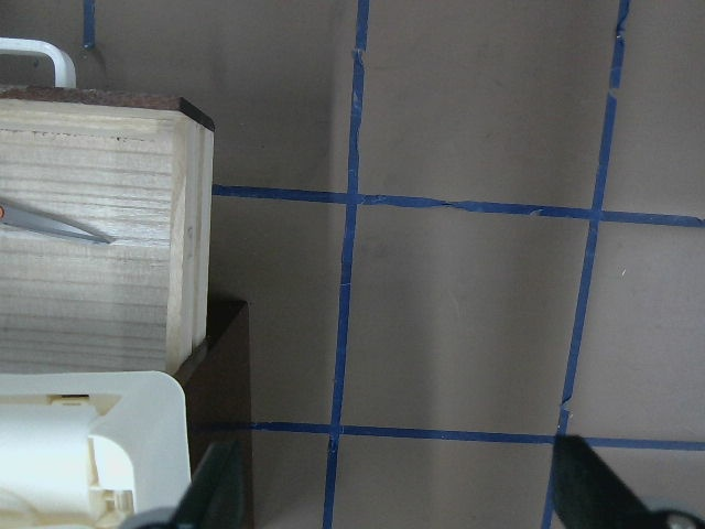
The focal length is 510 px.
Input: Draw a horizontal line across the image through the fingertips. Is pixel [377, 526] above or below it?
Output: below
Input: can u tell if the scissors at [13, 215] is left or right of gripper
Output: left
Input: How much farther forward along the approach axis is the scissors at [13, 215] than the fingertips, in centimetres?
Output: 21.7cm
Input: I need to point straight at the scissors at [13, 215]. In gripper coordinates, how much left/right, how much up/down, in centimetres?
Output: 25.9cm to the left and 7.0cm up
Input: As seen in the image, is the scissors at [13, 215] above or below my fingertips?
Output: above
